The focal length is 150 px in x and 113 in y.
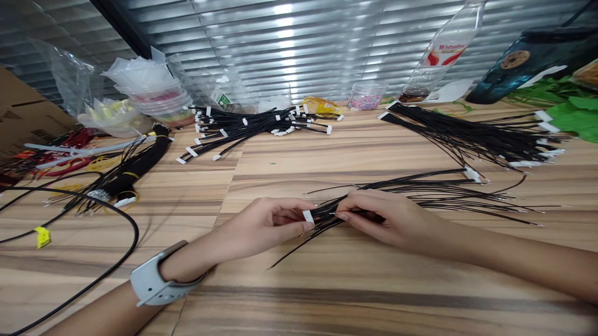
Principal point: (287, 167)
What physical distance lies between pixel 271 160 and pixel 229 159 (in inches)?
3.65

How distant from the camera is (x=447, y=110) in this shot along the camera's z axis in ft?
1.162

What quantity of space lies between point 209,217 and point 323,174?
0.198m

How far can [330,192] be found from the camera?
22.4cm

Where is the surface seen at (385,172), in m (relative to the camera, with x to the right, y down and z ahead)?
(0.162, 0.012, 0.242)

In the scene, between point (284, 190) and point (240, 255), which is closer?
point (240, 255)

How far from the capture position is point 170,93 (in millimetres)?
371

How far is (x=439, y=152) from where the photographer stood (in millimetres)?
262

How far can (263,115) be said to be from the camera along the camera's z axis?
0.386m

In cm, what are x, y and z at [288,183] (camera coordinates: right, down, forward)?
(0.2, 3.6, 24.6)

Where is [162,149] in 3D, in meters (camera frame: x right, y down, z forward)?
(-0.302, -0.056, 0.354)

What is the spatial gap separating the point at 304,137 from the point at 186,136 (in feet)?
1.067

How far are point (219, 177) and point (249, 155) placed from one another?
83 mm

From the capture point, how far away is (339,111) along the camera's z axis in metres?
0.373

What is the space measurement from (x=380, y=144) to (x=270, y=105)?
327mm

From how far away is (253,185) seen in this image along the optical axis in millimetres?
252

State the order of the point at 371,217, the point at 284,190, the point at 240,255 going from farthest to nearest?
the point at 284,190 → the point at 371,217 → the point at 240,255

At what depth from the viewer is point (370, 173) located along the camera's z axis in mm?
244

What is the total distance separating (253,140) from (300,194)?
212 mm

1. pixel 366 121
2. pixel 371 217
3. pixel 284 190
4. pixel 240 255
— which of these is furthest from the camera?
pixel 366 121

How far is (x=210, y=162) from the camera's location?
30.8 centimetres

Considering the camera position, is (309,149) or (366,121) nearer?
(309,149)
